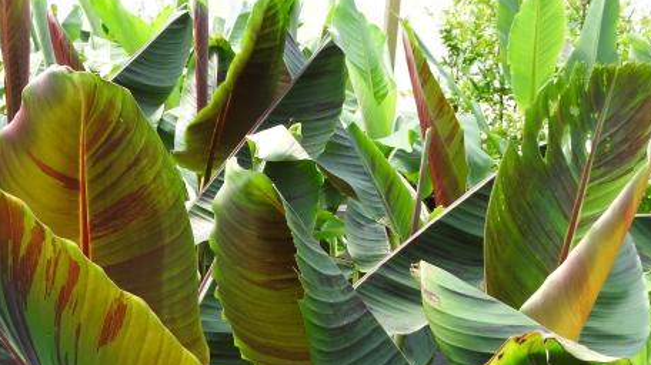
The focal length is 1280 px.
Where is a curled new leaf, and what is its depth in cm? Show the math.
Pixel: (106, 190)
Edge pixels: (32, 84), (206, 361)
Apparent size = √((206 - 32)² + (361 - 84)²) = 327 px
Actual size ≈ 35.4 cm
Depth = focal length · actual size / apparent size = 1280 · 35.4 / 327 = 138.6 cm
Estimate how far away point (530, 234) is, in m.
1.623
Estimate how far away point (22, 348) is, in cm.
107.9
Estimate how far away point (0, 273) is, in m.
1.064
